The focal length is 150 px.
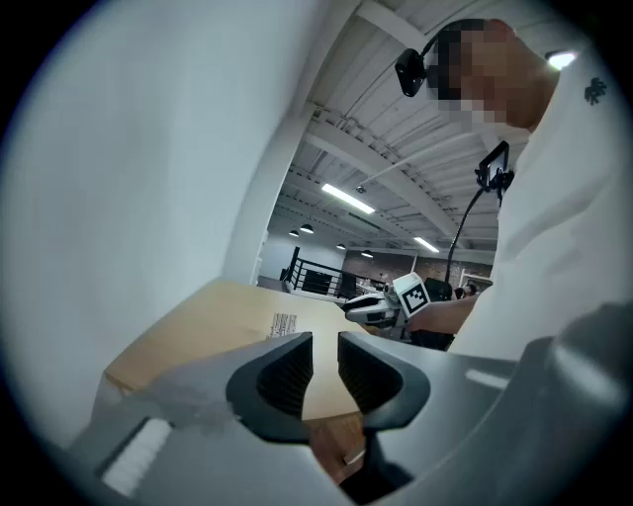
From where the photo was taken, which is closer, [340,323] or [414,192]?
[340,323]

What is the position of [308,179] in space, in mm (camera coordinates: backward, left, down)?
(-3505, 275, -1884)

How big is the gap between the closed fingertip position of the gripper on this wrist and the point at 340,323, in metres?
0.887

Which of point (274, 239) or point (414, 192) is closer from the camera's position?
point (414, 192)

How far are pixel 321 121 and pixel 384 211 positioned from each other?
277.1 centimetres

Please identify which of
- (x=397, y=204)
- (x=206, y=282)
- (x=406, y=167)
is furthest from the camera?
(x=397, y=204)

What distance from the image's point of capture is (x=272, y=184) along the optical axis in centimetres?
136.7

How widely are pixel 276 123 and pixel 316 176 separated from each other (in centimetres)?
221.5

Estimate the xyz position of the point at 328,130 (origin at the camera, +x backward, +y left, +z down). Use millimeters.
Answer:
(-1725, -135, -1717)

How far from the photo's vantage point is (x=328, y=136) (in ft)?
5.675

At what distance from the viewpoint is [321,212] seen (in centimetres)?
435.3

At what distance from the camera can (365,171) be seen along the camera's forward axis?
2.134 metres

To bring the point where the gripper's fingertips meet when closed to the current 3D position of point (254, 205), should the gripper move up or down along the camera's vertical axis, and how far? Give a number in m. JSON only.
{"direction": "up", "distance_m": 0.528}

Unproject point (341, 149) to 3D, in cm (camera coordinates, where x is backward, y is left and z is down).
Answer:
(-181.3, -31.3, -145.4)

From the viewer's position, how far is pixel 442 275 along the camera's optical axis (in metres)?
3.620

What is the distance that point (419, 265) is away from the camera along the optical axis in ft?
13.863

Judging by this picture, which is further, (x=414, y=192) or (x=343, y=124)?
(x=414, y=192)

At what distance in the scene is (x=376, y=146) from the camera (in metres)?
1.951

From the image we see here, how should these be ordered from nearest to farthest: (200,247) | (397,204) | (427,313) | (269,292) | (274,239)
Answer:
(427,313) < (200,247) < (269,292) < (397,204) < (274,239)

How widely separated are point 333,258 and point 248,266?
3403 mm

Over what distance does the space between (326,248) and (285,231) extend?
133.2cm

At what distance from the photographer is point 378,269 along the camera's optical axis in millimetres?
4466

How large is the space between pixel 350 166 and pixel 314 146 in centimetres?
75.8

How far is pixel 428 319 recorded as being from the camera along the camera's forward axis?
309 millimetres

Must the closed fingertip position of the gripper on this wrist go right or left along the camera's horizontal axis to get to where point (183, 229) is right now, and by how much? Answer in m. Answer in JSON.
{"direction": "left", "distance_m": 0.483}

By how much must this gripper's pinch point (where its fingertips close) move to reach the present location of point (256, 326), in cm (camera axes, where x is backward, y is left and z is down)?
(-45.2, 26.8, 24.9)

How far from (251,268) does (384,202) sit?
10.601 feet
